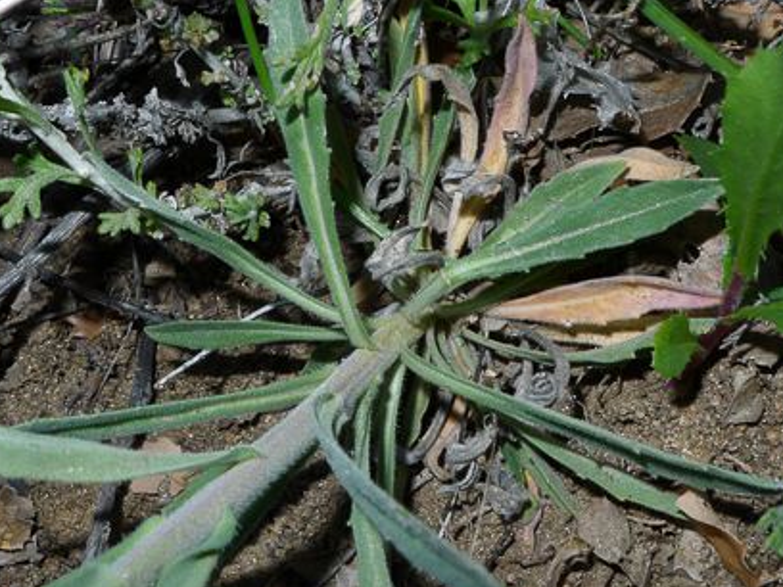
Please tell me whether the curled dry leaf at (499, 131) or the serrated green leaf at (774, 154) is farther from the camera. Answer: the curled dry leaf
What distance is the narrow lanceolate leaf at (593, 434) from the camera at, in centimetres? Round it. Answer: about 20 centimetres
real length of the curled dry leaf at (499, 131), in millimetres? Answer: about 55 millimetres
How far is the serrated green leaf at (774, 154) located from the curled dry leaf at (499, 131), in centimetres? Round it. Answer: about 7 centimetres
